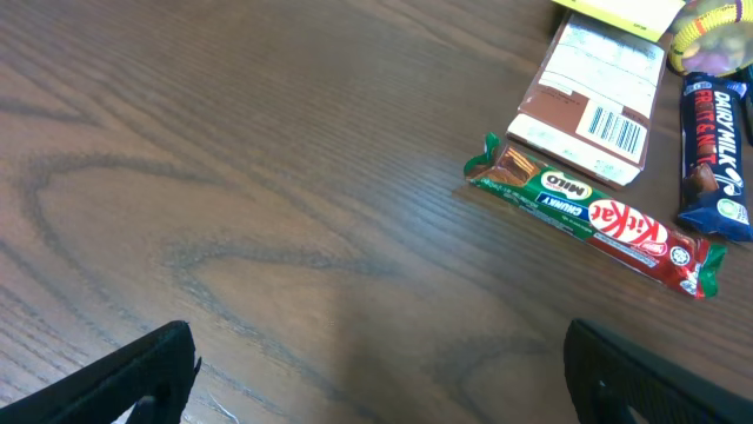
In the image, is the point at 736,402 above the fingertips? no
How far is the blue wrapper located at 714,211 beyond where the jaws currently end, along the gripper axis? about 11.9 cm
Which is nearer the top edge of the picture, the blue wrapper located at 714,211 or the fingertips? the blue wrapper located at 714,211
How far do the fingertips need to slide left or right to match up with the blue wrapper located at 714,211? right by 18.7 cm
